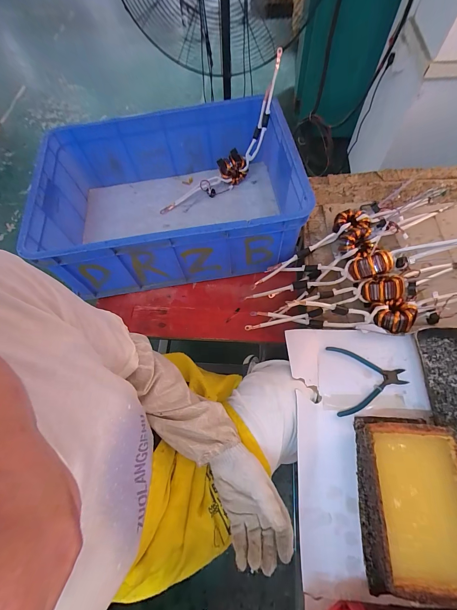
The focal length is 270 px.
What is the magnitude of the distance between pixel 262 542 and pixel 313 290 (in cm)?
45.2

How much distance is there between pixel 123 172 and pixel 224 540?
3.113 feet

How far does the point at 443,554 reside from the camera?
362 mm

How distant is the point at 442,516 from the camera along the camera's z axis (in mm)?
381

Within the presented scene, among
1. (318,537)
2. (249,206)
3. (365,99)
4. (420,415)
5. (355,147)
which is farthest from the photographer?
(355,147)

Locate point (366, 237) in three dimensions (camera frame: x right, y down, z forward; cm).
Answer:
(30.9, -15.1, 60.9)

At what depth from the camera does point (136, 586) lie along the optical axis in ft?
1.24

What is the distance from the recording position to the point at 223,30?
3.842 feet

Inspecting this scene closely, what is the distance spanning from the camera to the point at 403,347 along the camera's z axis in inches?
20.82

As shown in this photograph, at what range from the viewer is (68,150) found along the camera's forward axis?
0.76 m

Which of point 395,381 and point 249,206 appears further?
point 249,206

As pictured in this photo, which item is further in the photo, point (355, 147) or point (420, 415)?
point (355, 147)

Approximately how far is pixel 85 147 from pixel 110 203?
157 mm

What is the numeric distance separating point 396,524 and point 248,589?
91.4 cm

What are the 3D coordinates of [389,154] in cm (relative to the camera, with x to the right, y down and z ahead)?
(76.2, -71.0, 128.9)

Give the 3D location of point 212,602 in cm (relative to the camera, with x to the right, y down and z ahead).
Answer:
(-5.6, 104.1, 95.8)

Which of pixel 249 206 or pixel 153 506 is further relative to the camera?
pixel 249 206

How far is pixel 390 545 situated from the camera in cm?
36.7

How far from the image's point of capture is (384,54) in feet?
3.89

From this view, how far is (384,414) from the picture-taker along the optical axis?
48.3 cm

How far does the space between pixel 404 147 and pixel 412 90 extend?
0.805 ft

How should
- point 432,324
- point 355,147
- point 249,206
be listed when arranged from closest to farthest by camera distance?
1. point 432,324
2. point 249,206
3. point 355,147

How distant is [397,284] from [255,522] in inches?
19.09
